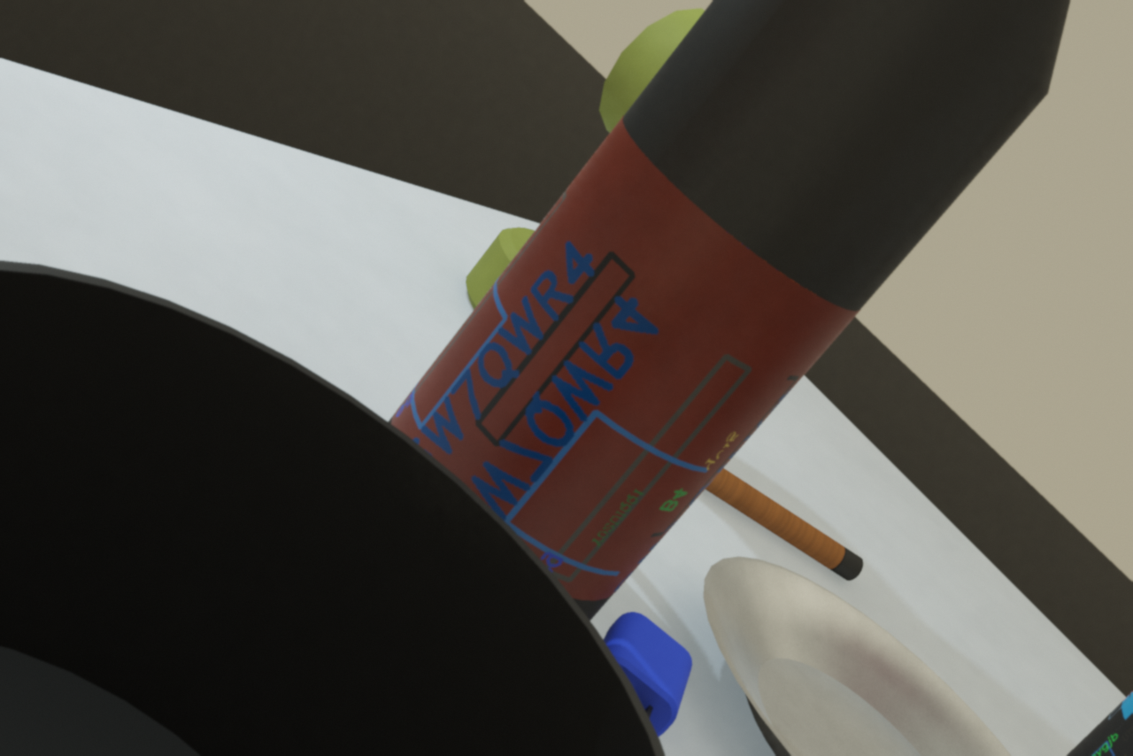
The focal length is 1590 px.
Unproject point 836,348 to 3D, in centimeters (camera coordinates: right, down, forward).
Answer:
(78.5, -8.6, 462.5)

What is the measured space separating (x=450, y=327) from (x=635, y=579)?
156mm

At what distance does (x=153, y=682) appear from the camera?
360 mm

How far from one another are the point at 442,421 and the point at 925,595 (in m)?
0.46

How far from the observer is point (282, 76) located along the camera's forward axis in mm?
3219

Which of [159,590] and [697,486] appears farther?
[697,486]

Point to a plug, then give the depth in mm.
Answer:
(651, 666), 517 mm

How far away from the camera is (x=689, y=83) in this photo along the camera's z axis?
0.43 meters

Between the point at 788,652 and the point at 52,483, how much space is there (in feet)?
1.24

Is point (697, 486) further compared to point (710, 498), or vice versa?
point (710, 498)

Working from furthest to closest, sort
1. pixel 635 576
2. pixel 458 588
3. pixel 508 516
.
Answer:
pixel 635 576 → pixel 508 516 → pixel 458 588

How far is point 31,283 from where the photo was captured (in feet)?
0.97

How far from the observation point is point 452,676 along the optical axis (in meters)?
0.34

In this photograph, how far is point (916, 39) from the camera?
0.40 metres

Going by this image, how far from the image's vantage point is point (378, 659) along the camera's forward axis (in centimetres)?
34.8

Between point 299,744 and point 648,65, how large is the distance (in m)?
0.43

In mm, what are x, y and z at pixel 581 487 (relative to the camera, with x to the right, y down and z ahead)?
(4, 31, 445)

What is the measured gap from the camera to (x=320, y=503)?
0.34m
